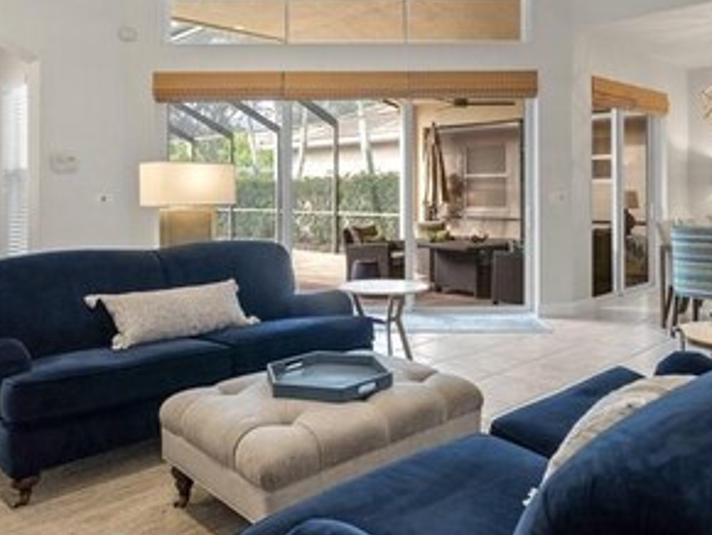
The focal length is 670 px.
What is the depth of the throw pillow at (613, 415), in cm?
146.8
